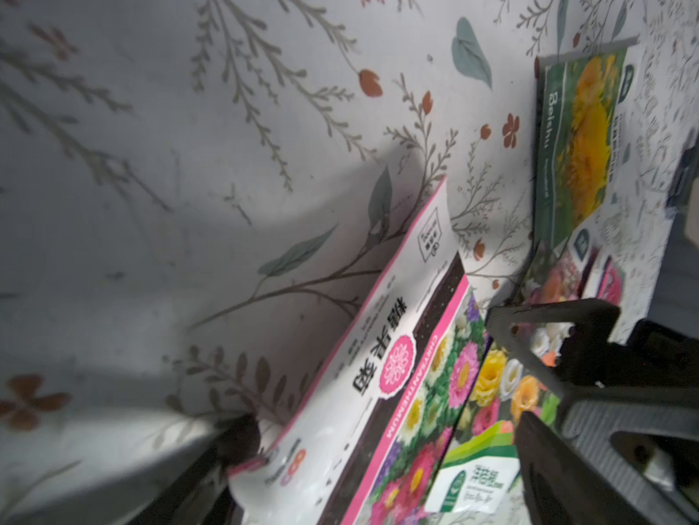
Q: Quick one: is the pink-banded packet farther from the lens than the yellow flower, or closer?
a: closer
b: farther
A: a: closer
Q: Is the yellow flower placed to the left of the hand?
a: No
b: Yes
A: a: No
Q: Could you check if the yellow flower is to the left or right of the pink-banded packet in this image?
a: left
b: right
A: b: right
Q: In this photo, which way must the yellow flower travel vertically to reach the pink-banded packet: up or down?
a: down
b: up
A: a: down
